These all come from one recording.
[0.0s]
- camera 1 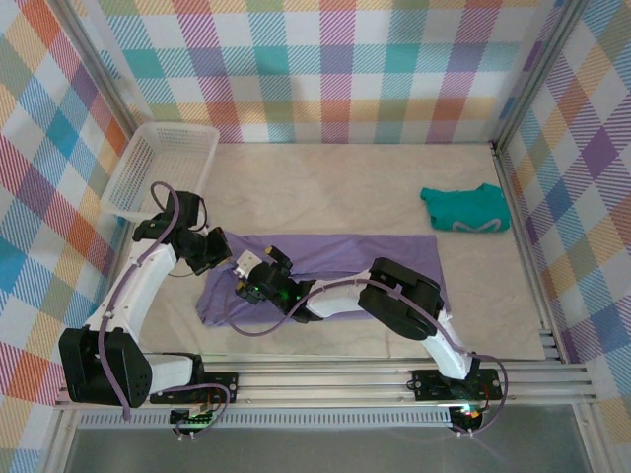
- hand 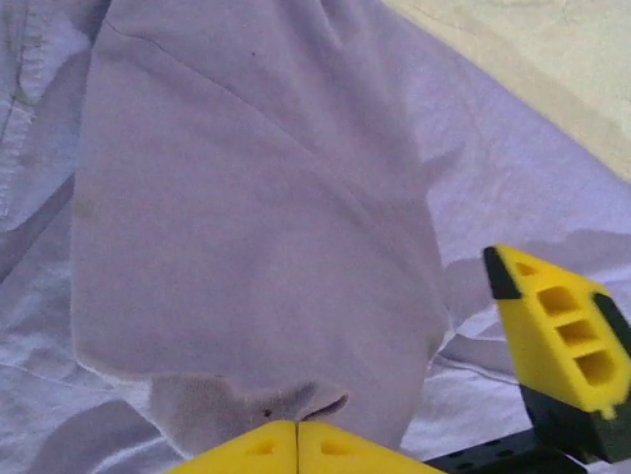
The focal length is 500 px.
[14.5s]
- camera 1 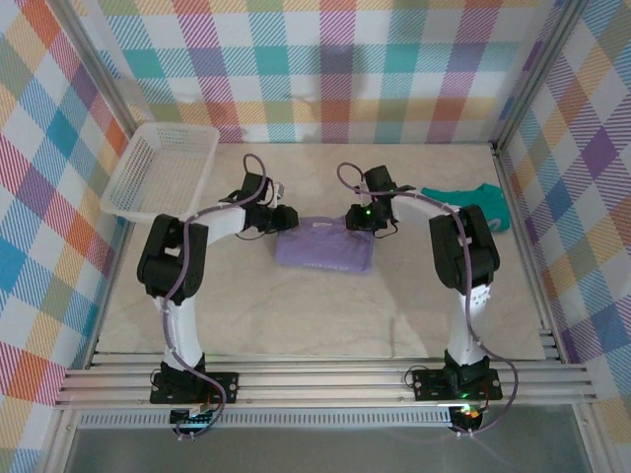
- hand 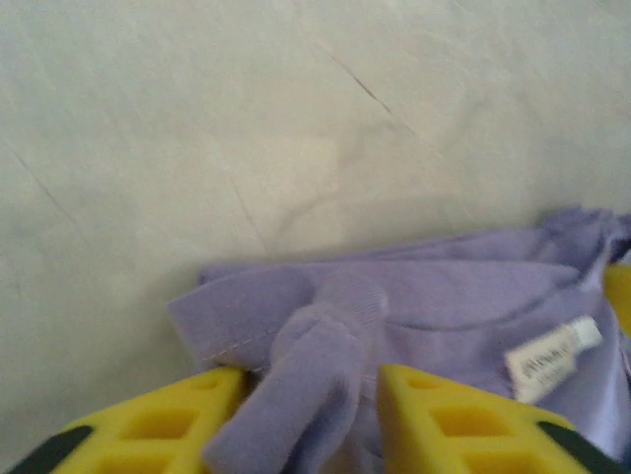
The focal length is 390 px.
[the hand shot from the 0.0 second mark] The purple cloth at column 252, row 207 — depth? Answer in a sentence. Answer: The purple cloth at column 252, row 207 sits about 20 cm away.
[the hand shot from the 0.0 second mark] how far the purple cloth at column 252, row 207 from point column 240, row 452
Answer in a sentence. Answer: I get 13 cm.
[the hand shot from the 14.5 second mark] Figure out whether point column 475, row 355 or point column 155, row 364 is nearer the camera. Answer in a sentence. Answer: It's point column 155, row 364.
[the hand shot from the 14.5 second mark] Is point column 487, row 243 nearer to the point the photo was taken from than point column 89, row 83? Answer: no
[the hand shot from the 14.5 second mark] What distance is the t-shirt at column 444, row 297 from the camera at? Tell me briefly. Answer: Roughly 13 cm.
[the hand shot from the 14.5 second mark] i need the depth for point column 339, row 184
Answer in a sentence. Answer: I'd estimate 13 cm.
